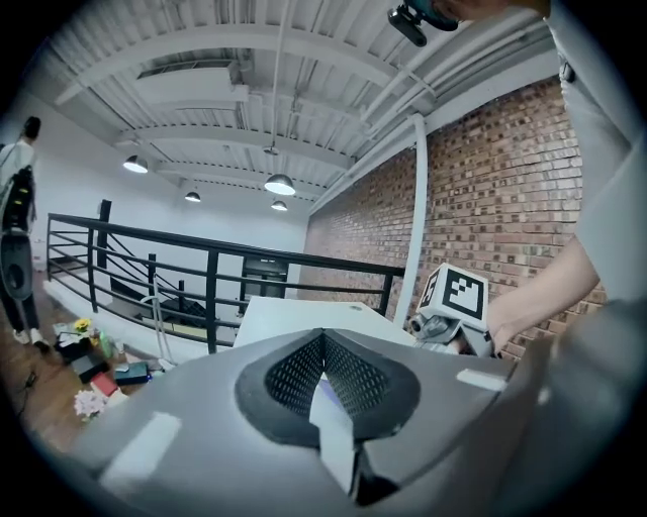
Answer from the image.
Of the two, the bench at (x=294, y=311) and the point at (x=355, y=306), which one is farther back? the point at (x=355, y=306)
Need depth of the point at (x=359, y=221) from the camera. around 227 cm
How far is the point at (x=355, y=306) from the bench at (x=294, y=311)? around 33 cm
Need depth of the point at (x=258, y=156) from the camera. around 307 cm
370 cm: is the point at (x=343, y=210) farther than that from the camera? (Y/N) N
